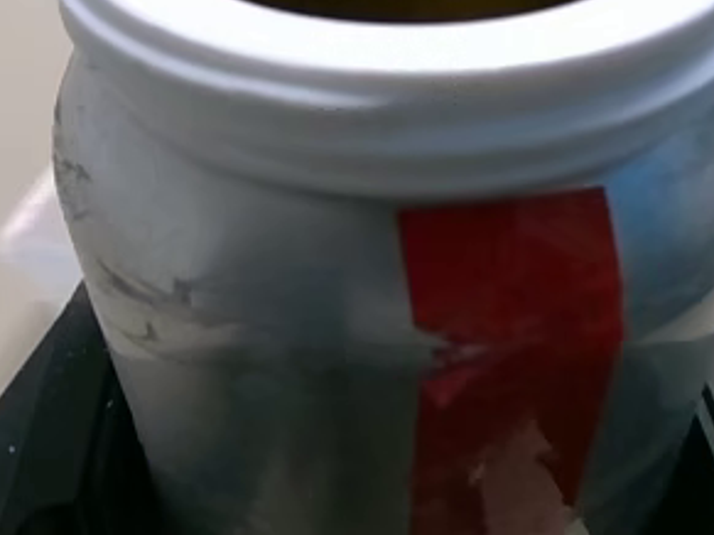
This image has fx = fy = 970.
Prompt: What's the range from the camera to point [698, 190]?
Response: about 69 mm

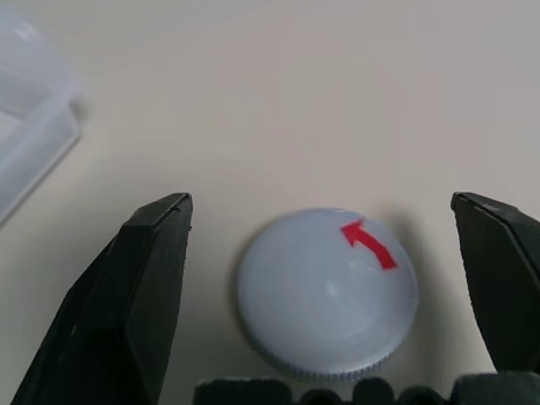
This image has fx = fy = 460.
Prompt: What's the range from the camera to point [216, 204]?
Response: about 160 mm

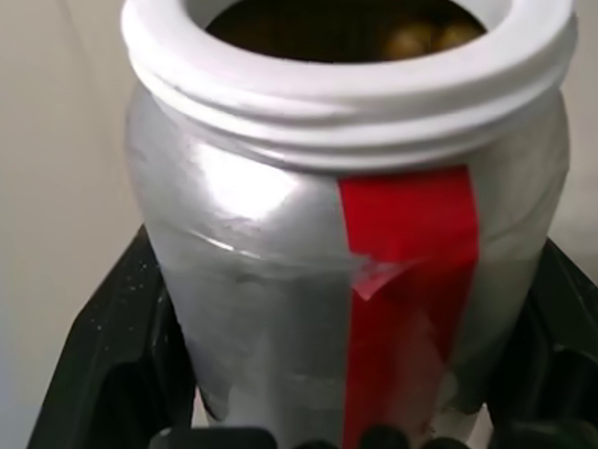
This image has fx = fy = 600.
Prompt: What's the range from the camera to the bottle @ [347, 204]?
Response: about 59 mm

